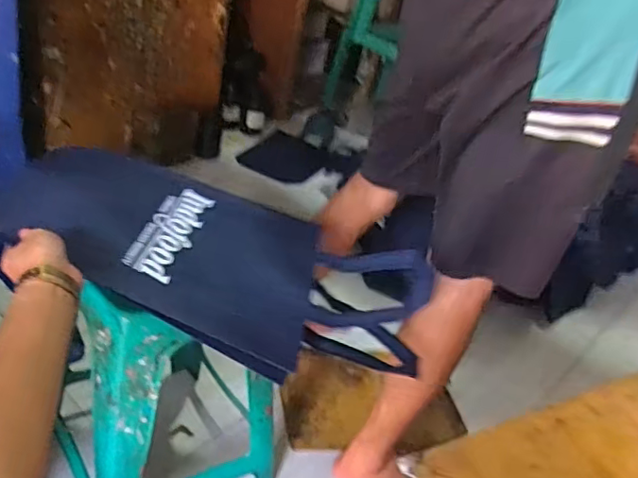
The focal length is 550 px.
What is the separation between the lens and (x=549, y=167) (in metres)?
0.738

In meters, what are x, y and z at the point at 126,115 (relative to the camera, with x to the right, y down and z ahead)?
(-0.651, -0.411, 1.833)

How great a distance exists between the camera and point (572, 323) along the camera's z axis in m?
1.666

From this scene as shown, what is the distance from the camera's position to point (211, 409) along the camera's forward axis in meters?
1.097

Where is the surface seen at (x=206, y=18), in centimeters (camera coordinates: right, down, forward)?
(-38.8, -73.3, 191.2)

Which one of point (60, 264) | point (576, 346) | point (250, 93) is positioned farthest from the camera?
point (250, 93)

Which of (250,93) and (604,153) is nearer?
(604,153)

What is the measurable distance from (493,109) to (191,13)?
1429 mm

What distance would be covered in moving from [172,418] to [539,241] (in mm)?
754

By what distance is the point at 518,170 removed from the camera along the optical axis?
739mm

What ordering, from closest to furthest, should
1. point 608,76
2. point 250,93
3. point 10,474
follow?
point 10,474
point 608,76
point 250,93

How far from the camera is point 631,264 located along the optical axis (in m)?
1.884

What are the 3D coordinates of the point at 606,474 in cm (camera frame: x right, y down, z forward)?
(21.9, 18.4, 45.2)

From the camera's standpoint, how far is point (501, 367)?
1310mm

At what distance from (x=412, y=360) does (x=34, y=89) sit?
4.528ft

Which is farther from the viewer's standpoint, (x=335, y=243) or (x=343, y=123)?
(x=343, y=123)

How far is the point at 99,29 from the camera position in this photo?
5.367 ft

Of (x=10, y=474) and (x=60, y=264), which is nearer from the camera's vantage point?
(x=10, y=474)

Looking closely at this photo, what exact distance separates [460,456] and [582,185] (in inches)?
16.16

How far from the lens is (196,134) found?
202.1 centimetres

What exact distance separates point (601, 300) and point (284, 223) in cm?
132.8

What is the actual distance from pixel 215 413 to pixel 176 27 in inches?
51.27

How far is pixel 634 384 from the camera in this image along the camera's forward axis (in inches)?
20.27
